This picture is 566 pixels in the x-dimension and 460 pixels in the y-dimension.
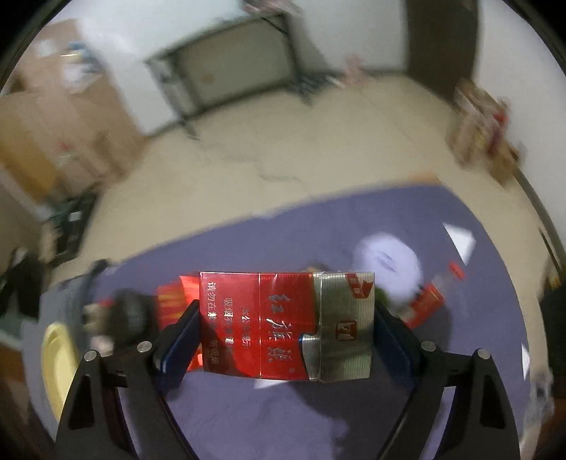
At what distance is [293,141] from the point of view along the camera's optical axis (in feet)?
4.294

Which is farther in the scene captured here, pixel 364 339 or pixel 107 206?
pixel 107 206

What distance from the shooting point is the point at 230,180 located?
1.252 m

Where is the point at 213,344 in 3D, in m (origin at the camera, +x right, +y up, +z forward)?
(-0.035, -0.053, 0.098)

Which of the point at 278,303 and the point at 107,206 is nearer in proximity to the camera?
the point at 278,303

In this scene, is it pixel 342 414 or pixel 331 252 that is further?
pixel 331 252

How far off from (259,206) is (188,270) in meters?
0.777

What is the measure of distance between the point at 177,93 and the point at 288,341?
239.5 centimetres

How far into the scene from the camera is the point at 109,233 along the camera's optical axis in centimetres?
136.5

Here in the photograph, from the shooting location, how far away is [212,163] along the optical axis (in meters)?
1.397

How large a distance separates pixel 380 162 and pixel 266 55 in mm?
1598

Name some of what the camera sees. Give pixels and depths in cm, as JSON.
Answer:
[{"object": "purple cloth", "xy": [283, 421], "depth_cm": 20.5}, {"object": "white plush toy", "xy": [388, 261], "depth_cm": 26.8}, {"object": "small red box", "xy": [259, 327], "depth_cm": 9.8}]

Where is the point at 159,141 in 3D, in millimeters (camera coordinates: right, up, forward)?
(-1319, 1038, 1894)

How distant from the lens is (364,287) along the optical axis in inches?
3.87

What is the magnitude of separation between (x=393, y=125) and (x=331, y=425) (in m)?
1.594

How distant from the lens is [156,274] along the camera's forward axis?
366 millimetres

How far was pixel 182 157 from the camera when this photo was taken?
1.555m

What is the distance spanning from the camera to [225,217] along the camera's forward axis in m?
1.114
